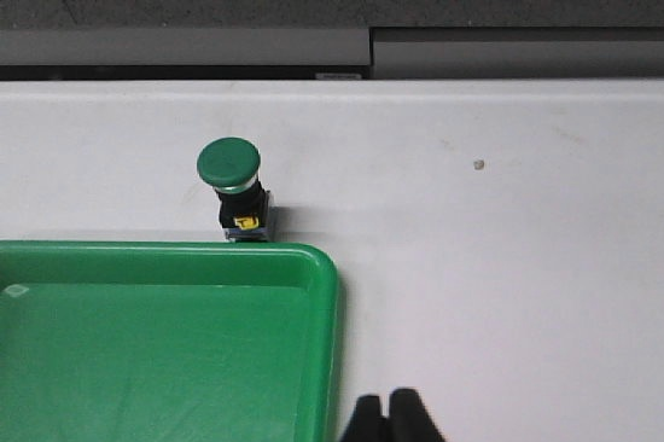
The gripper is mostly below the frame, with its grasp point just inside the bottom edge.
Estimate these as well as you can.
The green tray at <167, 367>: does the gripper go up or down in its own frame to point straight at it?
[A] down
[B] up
A
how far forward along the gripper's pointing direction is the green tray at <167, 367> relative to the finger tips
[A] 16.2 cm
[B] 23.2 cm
B
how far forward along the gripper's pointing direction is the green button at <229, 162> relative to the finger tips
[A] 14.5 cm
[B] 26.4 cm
B
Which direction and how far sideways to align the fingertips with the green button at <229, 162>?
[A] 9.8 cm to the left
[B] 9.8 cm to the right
A
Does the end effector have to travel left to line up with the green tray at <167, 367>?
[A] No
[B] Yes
B
